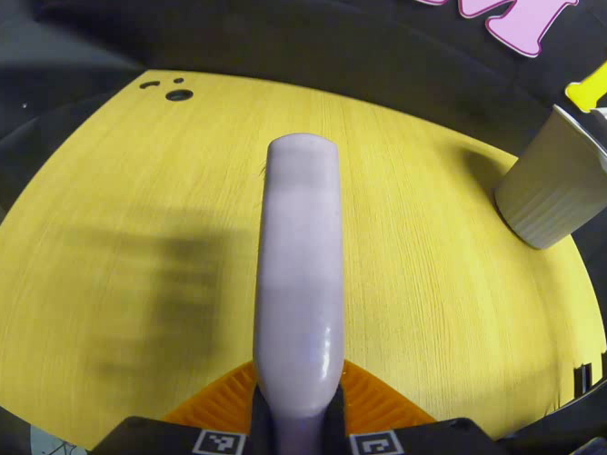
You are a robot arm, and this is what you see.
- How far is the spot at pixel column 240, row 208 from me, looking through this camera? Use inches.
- 13.3 in.
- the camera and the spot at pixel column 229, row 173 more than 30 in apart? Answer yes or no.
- No.
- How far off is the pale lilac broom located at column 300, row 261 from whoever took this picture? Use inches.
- 4.5 in.
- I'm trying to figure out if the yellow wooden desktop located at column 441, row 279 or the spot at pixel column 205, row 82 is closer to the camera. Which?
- The yellow wooden desktop located at column 441, row 279.
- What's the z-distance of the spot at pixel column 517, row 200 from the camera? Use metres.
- 0.435 m.
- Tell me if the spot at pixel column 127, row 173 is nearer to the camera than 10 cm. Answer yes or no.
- No.
